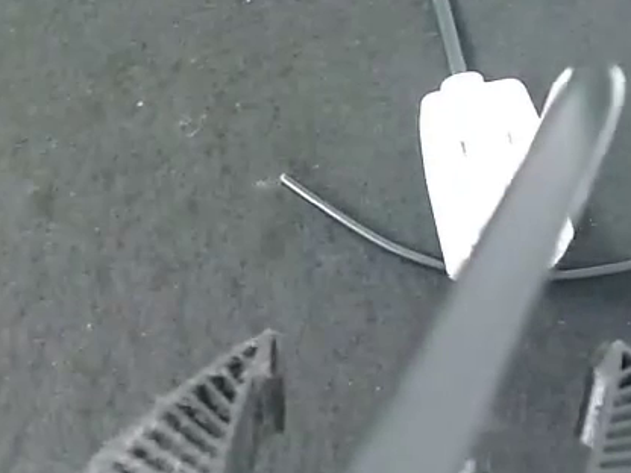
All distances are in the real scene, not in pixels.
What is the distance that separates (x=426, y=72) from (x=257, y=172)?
58mm

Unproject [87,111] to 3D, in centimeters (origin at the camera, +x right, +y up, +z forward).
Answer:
(-7.1, 3.9, 21.9)

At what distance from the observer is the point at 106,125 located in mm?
217

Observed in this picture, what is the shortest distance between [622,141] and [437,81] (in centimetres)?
5.4

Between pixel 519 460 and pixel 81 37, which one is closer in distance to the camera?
pixel 519 460

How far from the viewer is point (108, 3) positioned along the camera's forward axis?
23.0cm

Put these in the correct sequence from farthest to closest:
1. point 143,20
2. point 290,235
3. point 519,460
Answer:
point 143,20, point 290,235, point 519,460

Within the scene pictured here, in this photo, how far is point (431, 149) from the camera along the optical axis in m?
0.191

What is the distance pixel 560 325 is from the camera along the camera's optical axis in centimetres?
17.6

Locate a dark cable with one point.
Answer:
(470, 366)

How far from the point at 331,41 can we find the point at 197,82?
0.043m

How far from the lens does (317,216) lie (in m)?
0.196

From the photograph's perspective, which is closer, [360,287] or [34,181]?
[360,287]

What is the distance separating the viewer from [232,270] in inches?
7.71

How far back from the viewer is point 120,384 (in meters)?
0.192

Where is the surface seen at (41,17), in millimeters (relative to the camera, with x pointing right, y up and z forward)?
(-89, 71, 232)

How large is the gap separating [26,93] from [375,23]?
4.41 inches

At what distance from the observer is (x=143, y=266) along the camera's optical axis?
0.659ft
